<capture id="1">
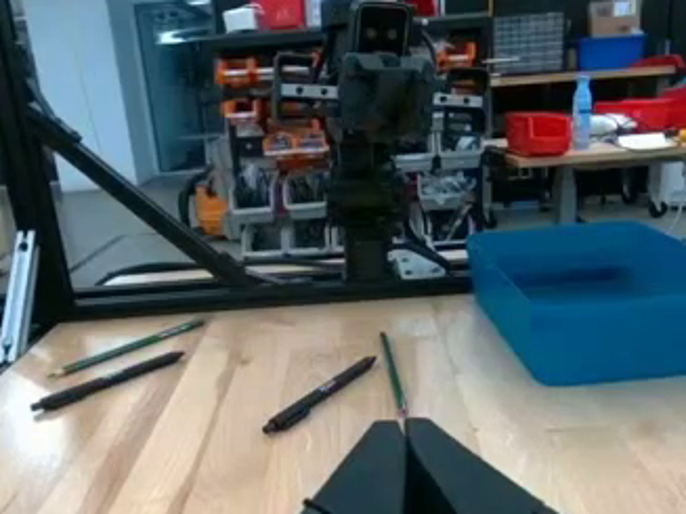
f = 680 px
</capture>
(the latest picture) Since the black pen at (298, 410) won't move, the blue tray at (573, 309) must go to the left in the image to meet it.
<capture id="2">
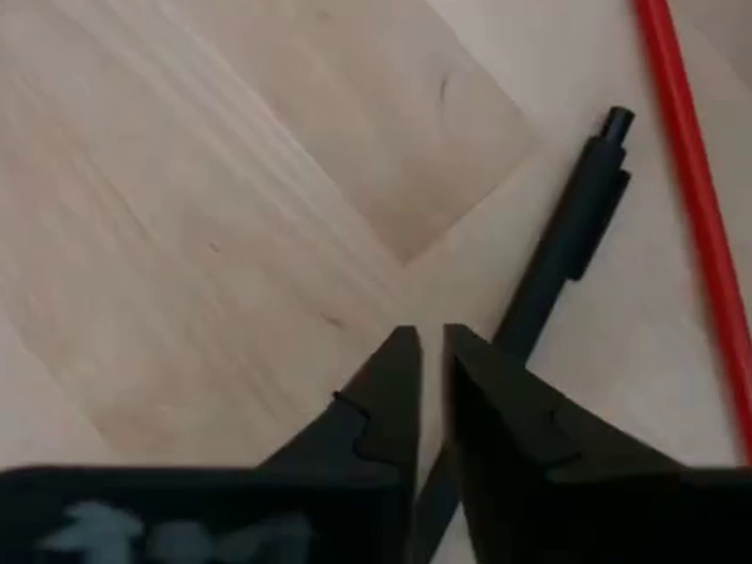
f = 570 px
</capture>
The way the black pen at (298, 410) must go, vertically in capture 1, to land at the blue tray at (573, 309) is up.
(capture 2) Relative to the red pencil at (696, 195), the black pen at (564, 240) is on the left in the image.
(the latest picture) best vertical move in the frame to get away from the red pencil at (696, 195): down
